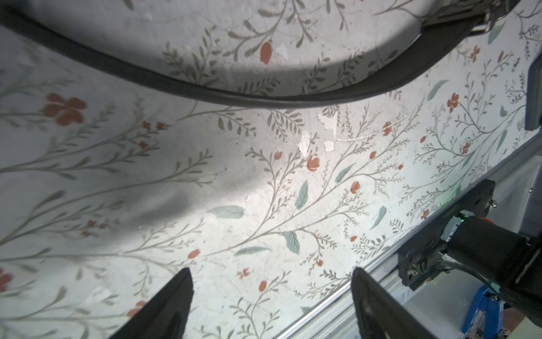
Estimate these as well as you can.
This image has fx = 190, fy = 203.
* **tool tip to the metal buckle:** 210 millimeters
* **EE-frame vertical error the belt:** up: 116 millimeters
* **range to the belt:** 129 millimeters
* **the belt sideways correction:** right: 134 millimeters
